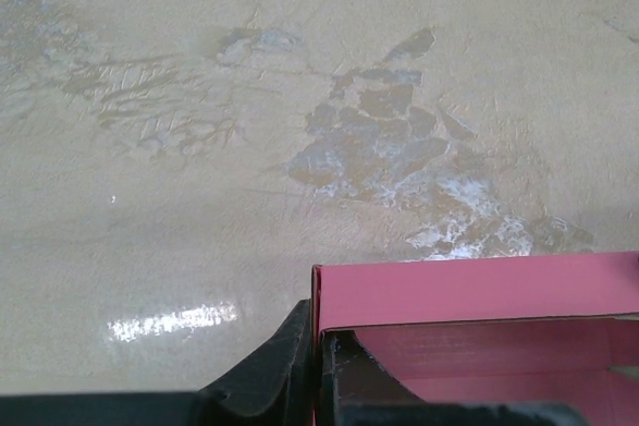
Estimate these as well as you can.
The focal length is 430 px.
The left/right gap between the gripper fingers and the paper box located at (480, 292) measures 1.7 in right.
